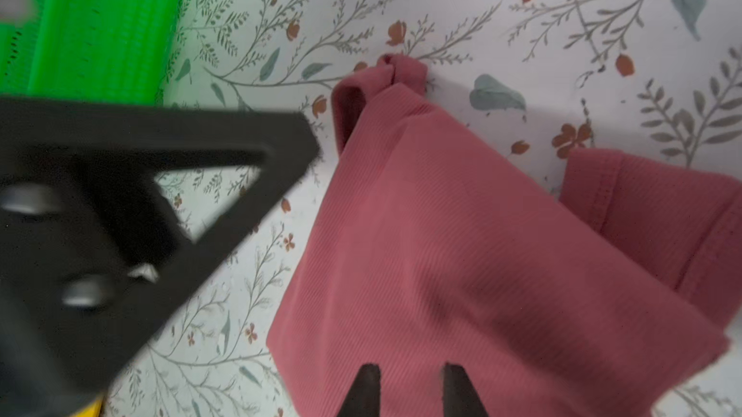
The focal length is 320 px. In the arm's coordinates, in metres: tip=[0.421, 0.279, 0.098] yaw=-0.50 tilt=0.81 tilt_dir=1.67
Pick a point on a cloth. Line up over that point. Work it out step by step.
Cloth: pixel (449, 266)
Going straight down, the gripper lands at: (451, 356)
Error right in the image ≈ 0.006 m
Error up in the image ≈ 0.032 m
Image right, in the arm's axes = (cos(yaw), sin(yaw)) = (cos(-0.50), sin(-0.50)) = (0.878, -0.479)
Image up, in the arm's axes = (-sin(yaw), cos(yaw)) = (0.479, 0.878)
Move = error right × image right + error up × image up = 0.006 × (0.878, -0.479) + 0.032 × (0.479, 0.878) = (0.021, 0.025) m
Goal = tip + move = (0.421, 0.279) + (0.021, 0.025) = (0.442, 0.304) m
Distance to move = √(0.021² + 0.025²) = 0.033 m
Lined up to begin with (within 0.02 m)? 0.033 ≥ 0.02, so no
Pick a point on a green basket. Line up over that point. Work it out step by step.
Green basket: pixel (89, 52)
Going straight down, the gripper lands at: (451, 356)
Error right in the image ≈ -0.350 m
Error up in the image ≈ 0.218 m
Image right, in the arm's axes = (cos(yaw), sin(yaw)) = (cos(-0.50), sin(-0.50)) = (0.878, -0.479)
Image up, in the arm's axes = (-sin(yaw), cos(yaw)) = (0.479, 0.878)
Move = error right × image right + error up × image up = -0.350 × (0.878, -0.479) + 0.218 × (0.479, 0.878) = (-0.203, 0.359) m
Goal = tip + move = (0.421, 0.279) + (-0.203, 0.359) = (0.218, 0.638) m
Distance to move = √((-0.203)² + 0.359²) = 0.412 m
Lined up to begin with (within 0.02 m)? 0.412 ≥ 0.02, so no
